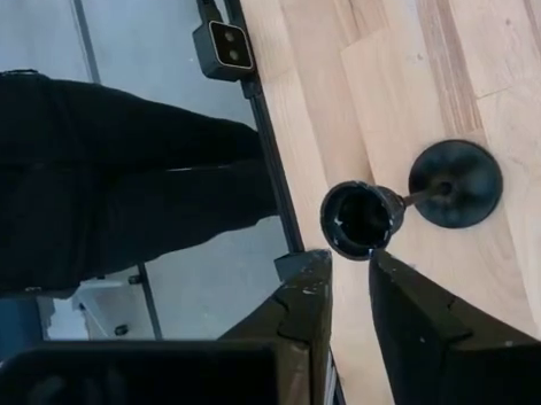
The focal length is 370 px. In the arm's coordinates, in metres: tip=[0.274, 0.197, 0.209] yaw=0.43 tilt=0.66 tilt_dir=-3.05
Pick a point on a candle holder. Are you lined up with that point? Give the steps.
Candle holder: at (456, 182)
Where the gripper would land, going straight down: (492, 192)
Error right in the image ≈ -0.024 m
Error up in the image ≈ 0.007 m
Image right, in the arm's axes = (cos(yaw), sin(yaw)) = (cos(0.43), sin(0.43)) = (0.909, 0.417)
Image up, in the arm's axes = (-sin(yaw), cos(yaw)) = (-0.417, 0.909)
Move = error right × image right + error up × image up = -0.024 × (0.909, 0.417) + 0.007 × (-0.417, 0.909) = (-0.025, -0.004) m
Goal = tip + move = (0.274, 0.197) + (-0.025, -0.004) = (0.249, 0.193) m
Distance to move = √((-0.025)² + (-0.004)²) = 0.025 m
Lined up (within 0.02 m)? 0.025 ≥ 0.02, so no
